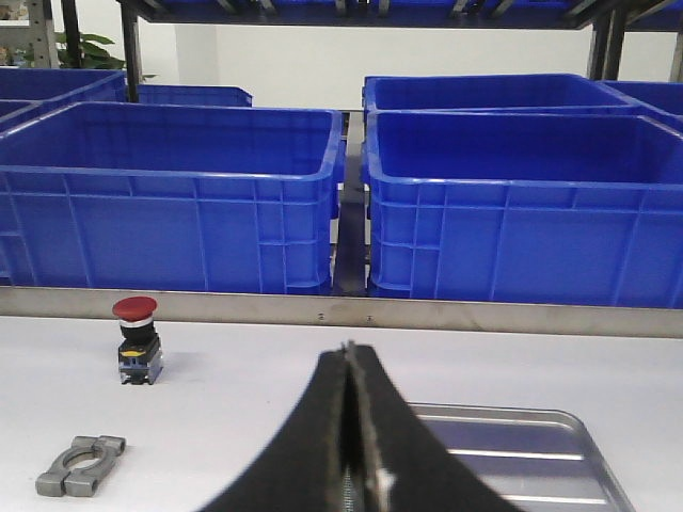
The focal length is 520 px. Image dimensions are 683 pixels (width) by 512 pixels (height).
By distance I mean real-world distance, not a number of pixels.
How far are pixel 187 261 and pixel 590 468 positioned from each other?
0.438 m

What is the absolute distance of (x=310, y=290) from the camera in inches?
23.84

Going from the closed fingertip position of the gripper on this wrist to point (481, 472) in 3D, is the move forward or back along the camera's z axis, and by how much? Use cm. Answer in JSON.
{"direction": "forward", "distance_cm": 27.0}

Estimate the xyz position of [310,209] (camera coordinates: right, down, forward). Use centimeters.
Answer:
(-3.0, -3.6, 55.7)

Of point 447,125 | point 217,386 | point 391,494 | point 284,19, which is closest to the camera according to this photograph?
point 391,494

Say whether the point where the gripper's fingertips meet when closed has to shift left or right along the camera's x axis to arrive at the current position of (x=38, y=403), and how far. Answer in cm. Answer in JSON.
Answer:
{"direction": "left", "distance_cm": 26.3}

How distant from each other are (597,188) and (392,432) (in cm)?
51.8

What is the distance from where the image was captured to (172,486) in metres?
0.373

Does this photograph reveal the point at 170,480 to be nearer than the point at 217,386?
Yes

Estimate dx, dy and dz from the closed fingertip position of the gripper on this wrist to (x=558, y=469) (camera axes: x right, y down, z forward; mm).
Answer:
(159, 134, 273)

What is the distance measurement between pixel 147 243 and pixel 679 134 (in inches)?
26.95

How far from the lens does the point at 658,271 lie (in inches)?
22.36

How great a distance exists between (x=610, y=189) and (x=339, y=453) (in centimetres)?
52.9

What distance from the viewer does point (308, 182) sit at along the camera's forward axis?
53.9 centimetres

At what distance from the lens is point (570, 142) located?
80.8 cm

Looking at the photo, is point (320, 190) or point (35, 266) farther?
point (35, 266)

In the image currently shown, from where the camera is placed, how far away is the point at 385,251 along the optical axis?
22.81 inches

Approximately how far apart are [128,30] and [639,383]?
2.199 meters

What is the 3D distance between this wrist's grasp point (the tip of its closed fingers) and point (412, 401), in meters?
0.375

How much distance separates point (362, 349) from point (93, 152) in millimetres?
845

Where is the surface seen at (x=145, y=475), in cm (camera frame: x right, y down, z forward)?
(-13.9, 16.7, 38.2)

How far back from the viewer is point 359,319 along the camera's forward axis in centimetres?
60.4

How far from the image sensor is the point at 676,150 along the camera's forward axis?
0.694 m

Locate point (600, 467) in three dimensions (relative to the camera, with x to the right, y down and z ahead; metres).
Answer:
(0.191, 0.163, 0.387)

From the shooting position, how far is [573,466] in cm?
39.2

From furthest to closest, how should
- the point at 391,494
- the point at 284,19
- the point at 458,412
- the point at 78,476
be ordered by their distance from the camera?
1. the point at 284,19
2. the point at 458,412
3. the point at 78,476
4. the point at 391,494
